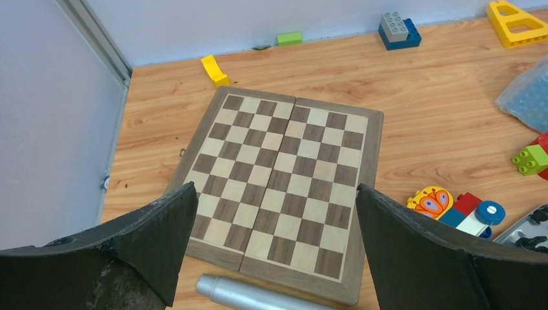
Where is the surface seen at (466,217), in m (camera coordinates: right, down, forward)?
(0.224, 0.072, 0.331)

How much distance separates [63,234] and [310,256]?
0.344 meters

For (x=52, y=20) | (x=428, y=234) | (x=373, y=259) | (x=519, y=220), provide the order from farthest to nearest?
(x=52, y=20) > (x=519, y=220) > (x=373, y=259) > (x=428, y=234)

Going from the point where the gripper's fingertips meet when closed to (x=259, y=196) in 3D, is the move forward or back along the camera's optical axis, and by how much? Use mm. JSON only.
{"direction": "forward", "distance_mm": 239}

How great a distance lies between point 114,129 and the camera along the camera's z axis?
0.538 m

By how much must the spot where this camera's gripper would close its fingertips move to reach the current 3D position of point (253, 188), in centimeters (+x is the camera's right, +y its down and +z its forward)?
(-3.4, 2.6, 24.5)

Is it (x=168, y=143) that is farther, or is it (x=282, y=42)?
(x=282, y=42)

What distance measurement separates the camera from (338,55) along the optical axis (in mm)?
557

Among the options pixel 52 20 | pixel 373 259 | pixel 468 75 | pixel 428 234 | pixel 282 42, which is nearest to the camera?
pixel 428 234

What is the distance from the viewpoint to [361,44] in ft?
1.867

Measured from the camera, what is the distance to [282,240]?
13.93 inches

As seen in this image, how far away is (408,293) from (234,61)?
557mm

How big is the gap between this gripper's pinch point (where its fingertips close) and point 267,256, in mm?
223

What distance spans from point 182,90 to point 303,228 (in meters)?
0.359

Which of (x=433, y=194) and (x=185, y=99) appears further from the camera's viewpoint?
(x=185, y=99)

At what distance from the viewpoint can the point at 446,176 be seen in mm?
408

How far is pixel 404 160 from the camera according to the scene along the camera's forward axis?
0.427 metres

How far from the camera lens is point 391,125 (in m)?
0.461

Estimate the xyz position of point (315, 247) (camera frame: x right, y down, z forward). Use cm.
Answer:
(4.5, 11.1, 34.7)

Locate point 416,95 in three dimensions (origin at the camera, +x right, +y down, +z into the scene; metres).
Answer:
(0.242, -0.109, 0.489)

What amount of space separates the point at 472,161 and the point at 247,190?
1.107 ft

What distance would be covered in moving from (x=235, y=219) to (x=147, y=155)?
0.210 metres

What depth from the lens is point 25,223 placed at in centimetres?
33.5

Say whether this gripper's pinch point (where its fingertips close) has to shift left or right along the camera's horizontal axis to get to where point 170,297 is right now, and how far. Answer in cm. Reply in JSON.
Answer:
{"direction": "left", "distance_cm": 4.3}

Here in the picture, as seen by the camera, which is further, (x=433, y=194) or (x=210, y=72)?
(x=210, y=72)

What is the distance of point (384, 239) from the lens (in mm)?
111

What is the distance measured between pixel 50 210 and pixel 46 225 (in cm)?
2.0
